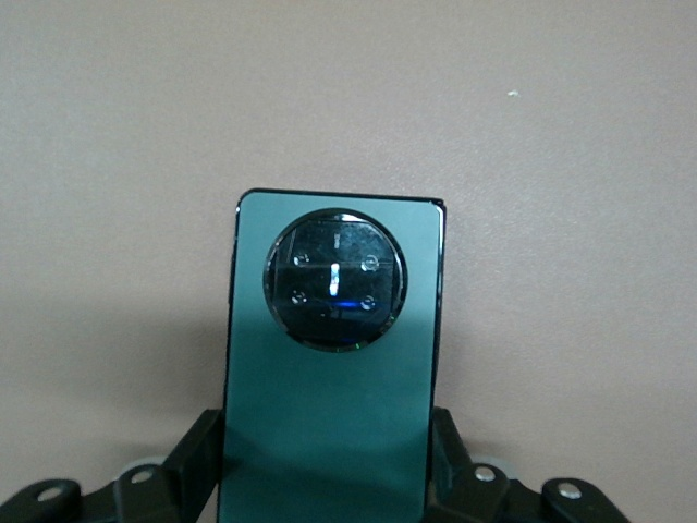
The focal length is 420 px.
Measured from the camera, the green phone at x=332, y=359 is 0.138 meters away.
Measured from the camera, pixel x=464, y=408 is 0.151 meters away.
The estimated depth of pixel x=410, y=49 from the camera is 0.156 meters.
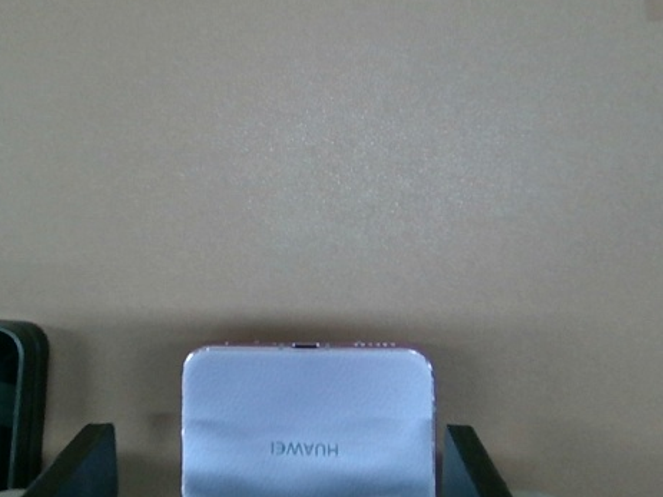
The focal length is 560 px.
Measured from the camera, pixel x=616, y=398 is 0.180 meters away.
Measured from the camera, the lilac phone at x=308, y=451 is 0.152 meters away.
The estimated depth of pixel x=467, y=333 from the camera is 0.180 meters.
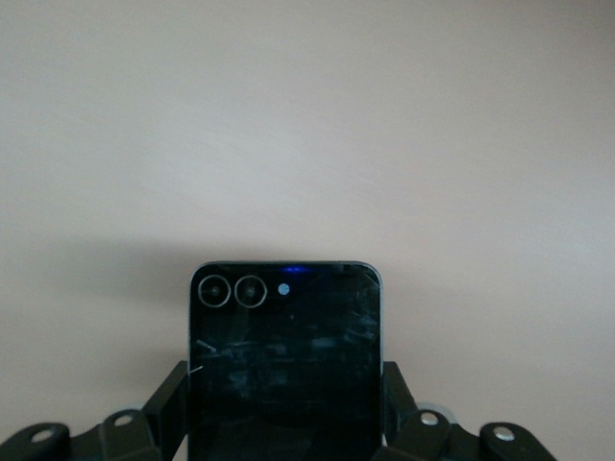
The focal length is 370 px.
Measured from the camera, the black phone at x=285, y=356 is 0.132 meters away.
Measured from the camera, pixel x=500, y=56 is 0.247 meters away.
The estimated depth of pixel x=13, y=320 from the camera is 0.211 meters.
